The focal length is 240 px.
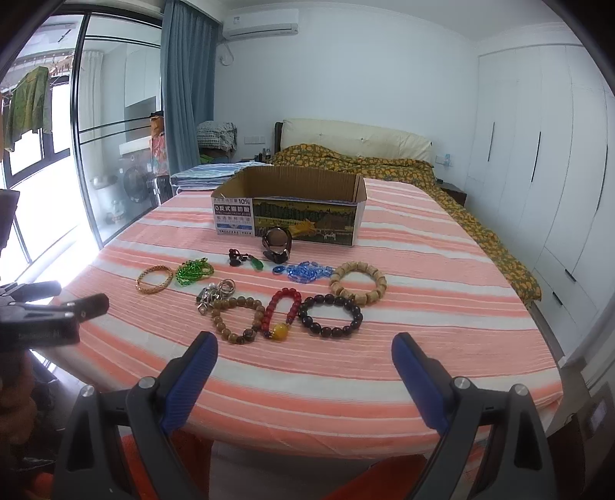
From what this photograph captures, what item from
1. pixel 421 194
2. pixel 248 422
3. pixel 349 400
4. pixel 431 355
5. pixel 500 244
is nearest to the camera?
pixel 248 422

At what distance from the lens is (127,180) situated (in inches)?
79.38

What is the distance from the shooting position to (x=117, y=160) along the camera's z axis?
6.483ft

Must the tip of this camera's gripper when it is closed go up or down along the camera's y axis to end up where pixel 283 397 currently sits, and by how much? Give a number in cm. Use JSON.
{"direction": "down", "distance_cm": 8.6}

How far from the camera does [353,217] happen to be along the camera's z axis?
15.59 inches

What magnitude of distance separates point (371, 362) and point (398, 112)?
8.932 feet

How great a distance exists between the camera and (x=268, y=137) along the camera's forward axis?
94.41 inches

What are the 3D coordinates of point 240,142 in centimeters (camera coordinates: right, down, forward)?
(-74.1, -146.3, 245.8)

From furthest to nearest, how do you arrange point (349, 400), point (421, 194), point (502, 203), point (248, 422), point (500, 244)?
point (502, 203)
point (500, 244)
point (421, 194)
point (349, 400)
point (248, 422)

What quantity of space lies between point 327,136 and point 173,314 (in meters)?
2.396

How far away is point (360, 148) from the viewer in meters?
2.185

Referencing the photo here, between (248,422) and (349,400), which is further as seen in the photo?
(349,400)

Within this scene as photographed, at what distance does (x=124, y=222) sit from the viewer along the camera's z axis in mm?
2272

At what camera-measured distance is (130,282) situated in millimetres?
315

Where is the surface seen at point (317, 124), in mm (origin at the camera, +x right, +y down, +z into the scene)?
(149, -1474, 2158)

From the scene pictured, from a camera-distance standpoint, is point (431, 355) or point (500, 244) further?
point (500, 244)

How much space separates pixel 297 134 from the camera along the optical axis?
87.25 inches

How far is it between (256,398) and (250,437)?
40 millimetres

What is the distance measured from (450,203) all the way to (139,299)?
6.660 ft

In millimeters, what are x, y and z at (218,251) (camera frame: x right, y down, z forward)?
(-151, -25, 401)

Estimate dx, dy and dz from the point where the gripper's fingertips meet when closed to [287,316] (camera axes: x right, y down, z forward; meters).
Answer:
(-0.020, 0.024, 0.148)

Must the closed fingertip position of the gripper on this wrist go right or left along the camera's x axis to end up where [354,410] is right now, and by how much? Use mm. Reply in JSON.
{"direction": "right", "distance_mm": 46}

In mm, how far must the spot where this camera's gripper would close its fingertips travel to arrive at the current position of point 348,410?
118

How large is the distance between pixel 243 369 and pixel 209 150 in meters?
2.569

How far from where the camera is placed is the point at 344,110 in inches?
83.70

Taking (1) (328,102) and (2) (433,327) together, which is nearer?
(2) (433,327)

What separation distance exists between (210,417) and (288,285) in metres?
0.208
